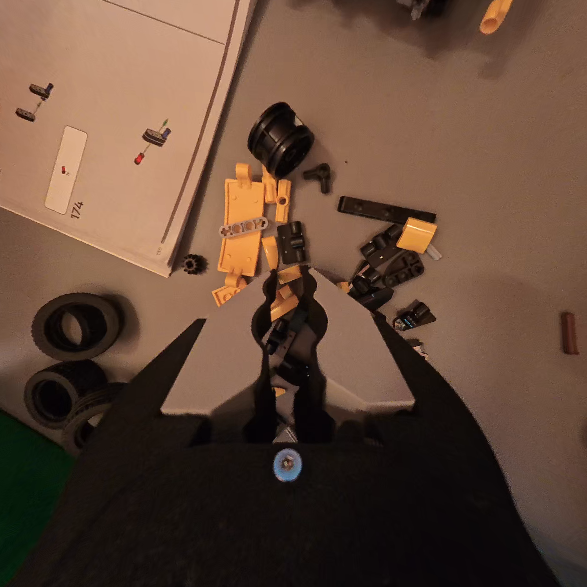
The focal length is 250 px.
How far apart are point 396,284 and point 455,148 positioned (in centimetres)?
8.2

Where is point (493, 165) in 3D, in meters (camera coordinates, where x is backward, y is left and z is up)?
(-0.138, -0.112, 0.071)

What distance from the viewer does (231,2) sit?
5.31 inches

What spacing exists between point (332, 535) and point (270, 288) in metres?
0.090

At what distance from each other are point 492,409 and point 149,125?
10.88 inches

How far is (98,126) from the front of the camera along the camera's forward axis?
0.154 meters

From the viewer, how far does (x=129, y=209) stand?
15.7 centimetres

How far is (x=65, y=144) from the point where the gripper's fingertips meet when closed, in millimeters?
167

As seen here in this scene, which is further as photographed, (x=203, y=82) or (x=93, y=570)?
(x=203, y=82)

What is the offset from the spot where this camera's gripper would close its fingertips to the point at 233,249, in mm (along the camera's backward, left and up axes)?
(-3, 38, 13)

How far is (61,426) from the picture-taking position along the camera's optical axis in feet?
0.539

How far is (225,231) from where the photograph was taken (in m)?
0.154

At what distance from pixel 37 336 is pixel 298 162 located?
0.185m

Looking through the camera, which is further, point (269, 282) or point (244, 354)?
point (269, 282)

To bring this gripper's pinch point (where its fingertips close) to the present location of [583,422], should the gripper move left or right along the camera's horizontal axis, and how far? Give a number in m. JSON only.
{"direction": "right", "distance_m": 0.175}

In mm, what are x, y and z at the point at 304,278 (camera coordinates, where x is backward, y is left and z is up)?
(-136, -6, 8)

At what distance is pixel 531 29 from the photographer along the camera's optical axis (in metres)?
0.128

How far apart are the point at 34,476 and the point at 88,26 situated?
0.945ft

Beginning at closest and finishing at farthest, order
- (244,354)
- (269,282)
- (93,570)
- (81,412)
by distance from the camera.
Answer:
1. (93,570)
2. (244,354)
3. (269,282)
4. (81,412)

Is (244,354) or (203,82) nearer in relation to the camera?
(244,354)

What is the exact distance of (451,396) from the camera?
2.65 inches

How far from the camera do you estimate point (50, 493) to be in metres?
0.161

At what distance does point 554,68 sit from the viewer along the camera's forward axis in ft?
0.423

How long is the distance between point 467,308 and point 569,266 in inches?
2.27

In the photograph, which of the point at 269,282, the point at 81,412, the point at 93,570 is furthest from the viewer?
the point at 81,412

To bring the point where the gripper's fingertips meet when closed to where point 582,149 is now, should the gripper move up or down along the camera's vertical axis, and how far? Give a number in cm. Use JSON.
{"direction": "up", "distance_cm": 6.2}

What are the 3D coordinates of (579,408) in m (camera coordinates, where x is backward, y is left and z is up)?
(-0.148, -0.172, -0.069)
